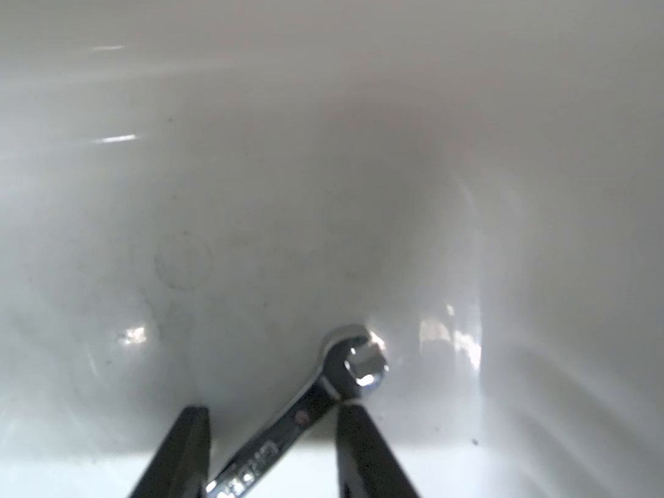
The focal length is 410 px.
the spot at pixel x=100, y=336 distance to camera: 3.3in
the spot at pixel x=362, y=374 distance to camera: 4.0in
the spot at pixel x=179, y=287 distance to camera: 3.3in
